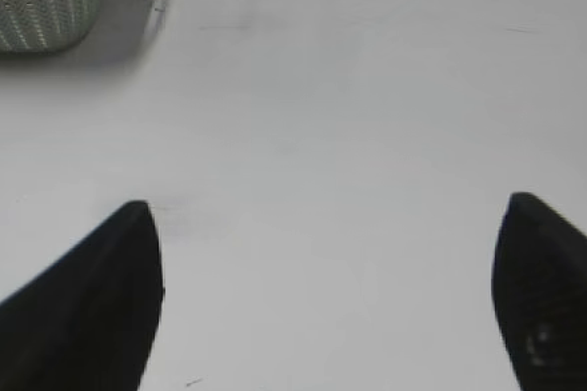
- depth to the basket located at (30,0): 351 mm
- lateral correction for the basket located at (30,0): left 157 mm
